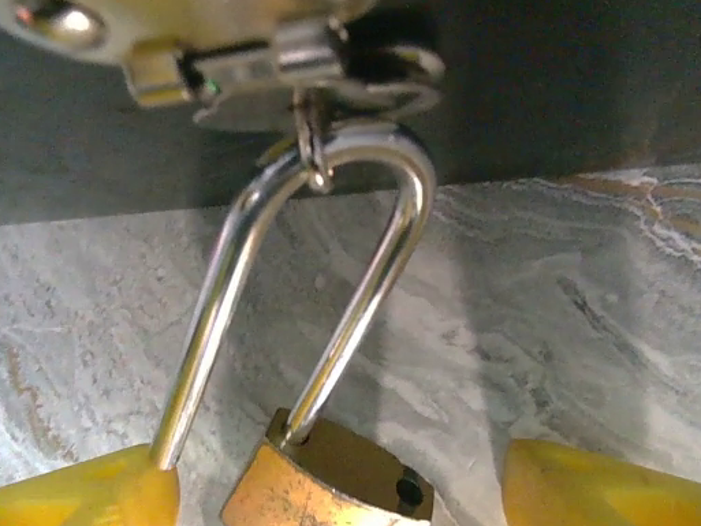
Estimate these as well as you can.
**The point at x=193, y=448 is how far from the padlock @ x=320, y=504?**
4.2 cm

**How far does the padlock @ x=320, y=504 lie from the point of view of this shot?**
8.3 cm

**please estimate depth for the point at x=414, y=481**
9.1 cm

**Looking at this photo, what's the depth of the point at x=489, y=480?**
9.7 cm

